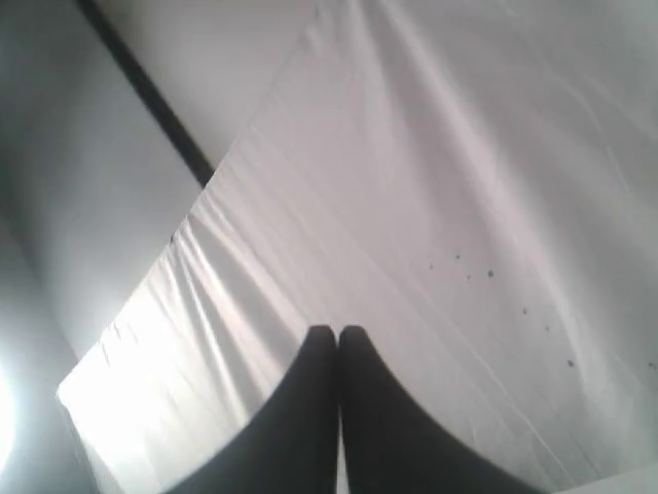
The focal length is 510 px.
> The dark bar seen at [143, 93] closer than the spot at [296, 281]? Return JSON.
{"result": false}
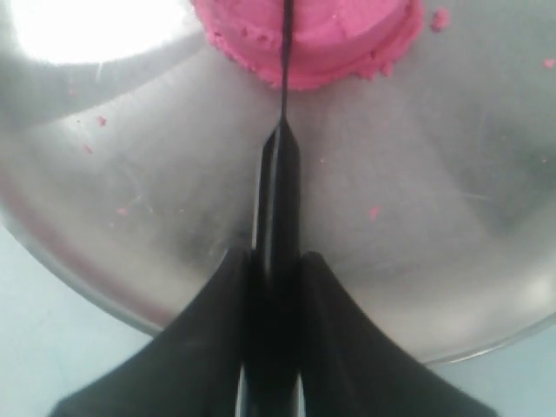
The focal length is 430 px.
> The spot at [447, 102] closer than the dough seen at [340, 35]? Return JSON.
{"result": false}
